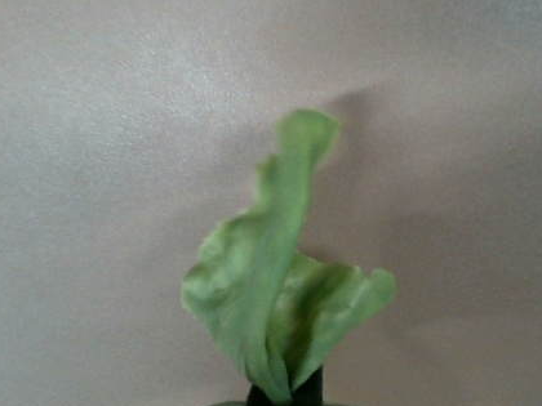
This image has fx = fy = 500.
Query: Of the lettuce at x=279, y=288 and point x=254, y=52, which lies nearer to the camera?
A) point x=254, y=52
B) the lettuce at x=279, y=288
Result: B
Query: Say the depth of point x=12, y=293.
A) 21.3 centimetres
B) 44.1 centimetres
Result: A
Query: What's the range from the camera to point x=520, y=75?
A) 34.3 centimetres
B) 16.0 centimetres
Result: B
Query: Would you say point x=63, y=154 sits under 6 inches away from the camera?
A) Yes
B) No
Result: B
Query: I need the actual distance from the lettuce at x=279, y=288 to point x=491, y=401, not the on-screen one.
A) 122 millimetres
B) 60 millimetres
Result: A
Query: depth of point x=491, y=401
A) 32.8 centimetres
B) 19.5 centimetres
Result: B
